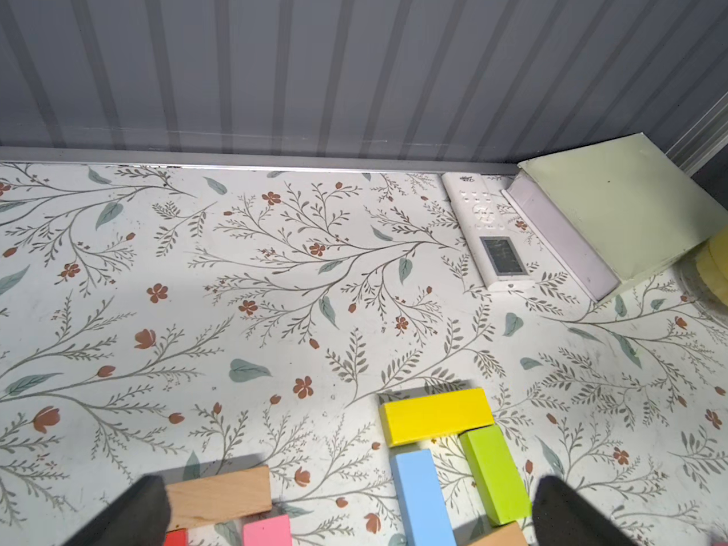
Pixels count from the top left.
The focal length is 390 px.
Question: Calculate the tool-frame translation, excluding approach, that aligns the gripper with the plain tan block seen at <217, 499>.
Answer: 81 mm to the left, 137 mm down

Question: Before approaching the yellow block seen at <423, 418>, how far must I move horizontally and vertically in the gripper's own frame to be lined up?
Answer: 58 mm to the right, 139 mm down

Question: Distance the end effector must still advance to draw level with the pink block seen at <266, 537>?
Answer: approx. 79 mm

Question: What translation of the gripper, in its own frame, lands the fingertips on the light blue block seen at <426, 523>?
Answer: 53 mm to the right, 168 mm down, 98 mm forward

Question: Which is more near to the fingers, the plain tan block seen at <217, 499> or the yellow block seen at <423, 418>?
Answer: the plain tan block

